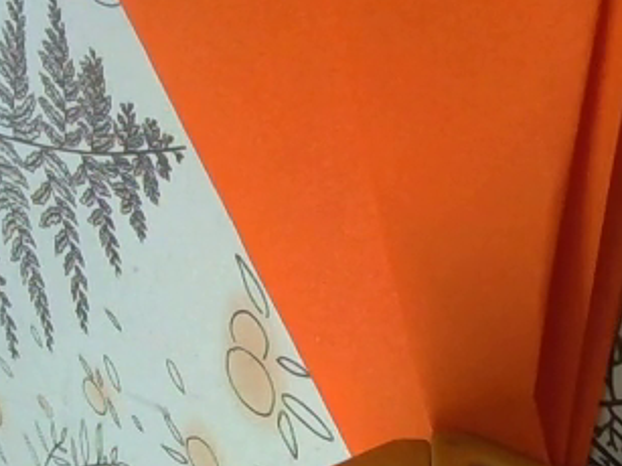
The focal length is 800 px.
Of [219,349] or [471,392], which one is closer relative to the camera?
[471,392]

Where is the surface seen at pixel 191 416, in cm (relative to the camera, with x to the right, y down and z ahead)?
(-1.9, 3.0, 13.6)

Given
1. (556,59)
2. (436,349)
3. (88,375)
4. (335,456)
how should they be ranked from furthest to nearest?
1. (88,375)
2. (335,456)
3. (436,349)
4. (556,59)

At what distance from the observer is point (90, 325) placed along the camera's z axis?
155 millimetres

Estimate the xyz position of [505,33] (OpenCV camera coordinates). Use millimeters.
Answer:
(18, -18, 70)

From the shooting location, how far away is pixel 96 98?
0.13 metres

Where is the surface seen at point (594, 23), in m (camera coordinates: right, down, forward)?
(0.024, -0.018, 0.064)

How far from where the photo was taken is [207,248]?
12.0 centimetres

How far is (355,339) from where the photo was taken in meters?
0.10

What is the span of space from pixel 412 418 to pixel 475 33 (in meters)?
0.05

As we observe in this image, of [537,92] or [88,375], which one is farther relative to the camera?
[88,375]

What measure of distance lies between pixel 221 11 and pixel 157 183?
0.04 metres

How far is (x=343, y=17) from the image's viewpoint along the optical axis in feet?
0.28

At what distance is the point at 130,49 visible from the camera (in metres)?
0.12

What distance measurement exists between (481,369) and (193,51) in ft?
0.18

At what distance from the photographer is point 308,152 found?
0.10 metres

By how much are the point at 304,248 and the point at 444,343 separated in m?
0.02

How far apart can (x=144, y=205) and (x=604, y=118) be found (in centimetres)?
8.2

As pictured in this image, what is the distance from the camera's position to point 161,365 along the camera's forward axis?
0.14 m

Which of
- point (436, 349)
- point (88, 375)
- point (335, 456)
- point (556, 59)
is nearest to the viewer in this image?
point (556, 59)

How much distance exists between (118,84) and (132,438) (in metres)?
0.07

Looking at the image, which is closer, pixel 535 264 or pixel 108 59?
pixel 535 264

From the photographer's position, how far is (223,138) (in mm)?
107
